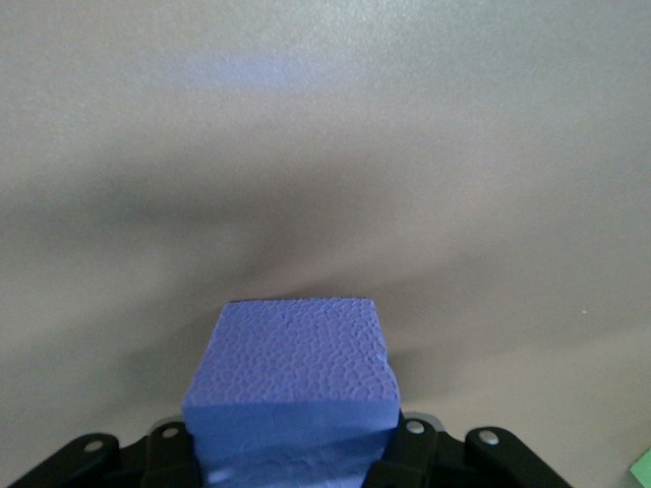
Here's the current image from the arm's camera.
### Does the spot at (130, 280) sit beyond the 6 cm mark from the camera? Answer yes or no.
yes

### distance from camera to the spot at (168, 134) in cm?
13.2

### Compute the depth of the spot at (385, 40) in camera coordinates. Answer in cm.
12.5

